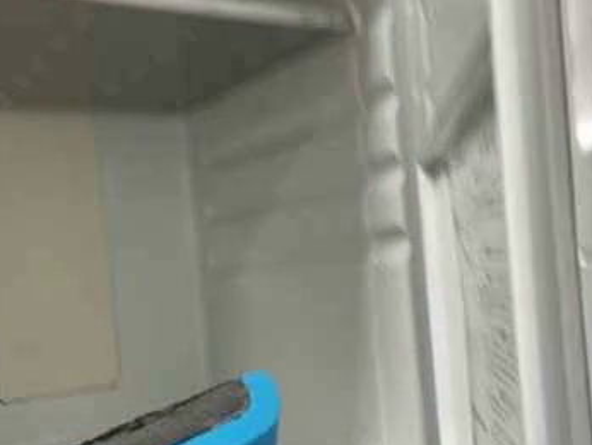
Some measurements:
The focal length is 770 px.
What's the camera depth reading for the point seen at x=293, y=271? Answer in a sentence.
From the viewpoint of this photo, the point seen at x=293, y=271 is 56.5 centimeters away.

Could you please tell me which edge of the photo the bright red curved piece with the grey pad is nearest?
The curved piece is blue rather than red, and it is at the bottom edge.

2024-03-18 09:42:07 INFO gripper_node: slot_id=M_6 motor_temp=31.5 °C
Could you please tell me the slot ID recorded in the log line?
M_6

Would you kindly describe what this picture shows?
It shows a blurry, close view into a pale grey, cabinet-like compartment with ridged side walls, with a blue piece holding a dark grey pad at the bottom edge.

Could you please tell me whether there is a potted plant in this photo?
No, there is no potted plant in view.

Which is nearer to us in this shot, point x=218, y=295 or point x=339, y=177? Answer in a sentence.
Looking at point x=218, y=295 and point x=339, y=177, the camera sits closer to point x=339, y=177.

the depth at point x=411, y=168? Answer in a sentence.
Point x=411, y=168 appears at a camera distance of 46.6 centimeters.

